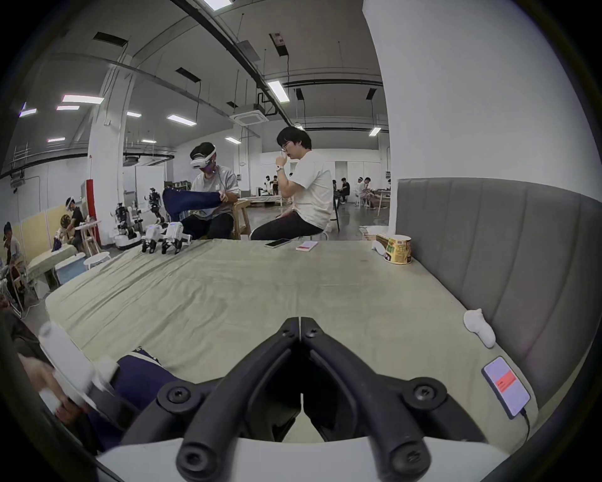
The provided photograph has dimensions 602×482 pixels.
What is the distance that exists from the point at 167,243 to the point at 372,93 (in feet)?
29.558

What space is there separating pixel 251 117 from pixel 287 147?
5099mm

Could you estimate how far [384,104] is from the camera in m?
6.360

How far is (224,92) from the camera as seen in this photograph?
5241 millimetres

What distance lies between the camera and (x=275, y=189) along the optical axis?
8.595 metres

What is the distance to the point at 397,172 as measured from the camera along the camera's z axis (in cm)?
118.1

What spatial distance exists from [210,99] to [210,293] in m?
8.851

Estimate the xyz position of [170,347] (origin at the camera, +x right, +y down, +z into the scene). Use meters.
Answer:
(-0.302, 0.243, 0.291)

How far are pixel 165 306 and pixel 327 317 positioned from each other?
1.610ft

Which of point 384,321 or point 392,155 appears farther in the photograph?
point 392,155

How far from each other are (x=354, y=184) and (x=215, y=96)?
763.7 centimetres

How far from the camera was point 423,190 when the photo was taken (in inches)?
25.23

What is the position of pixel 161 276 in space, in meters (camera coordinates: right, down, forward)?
(-0.599, 0.151, 0.608)

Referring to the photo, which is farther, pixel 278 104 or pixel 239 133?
pixel 239 133

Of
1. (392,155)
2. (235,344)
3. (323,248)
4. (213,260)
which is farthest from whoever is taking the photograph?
(392,155)

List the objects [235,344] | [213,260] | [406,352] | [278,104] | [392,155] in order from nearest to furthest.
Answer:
[406,352] → [235,344] → [213,260] → [392,155] → [278,104]

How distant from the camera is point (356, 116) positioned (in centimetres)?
744.2

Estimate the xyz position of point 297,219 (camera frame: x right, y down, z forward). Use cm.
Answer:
(-2.7, -15.1, 119.9)

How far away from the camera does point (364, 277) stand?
0.613 meters

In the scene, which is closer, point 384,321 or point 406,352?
point 406,352

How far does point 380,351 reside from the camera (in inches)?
11.79

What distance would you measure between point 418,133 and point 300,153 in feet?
2.664

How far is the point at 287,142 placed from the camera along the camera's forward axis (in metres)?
1.178
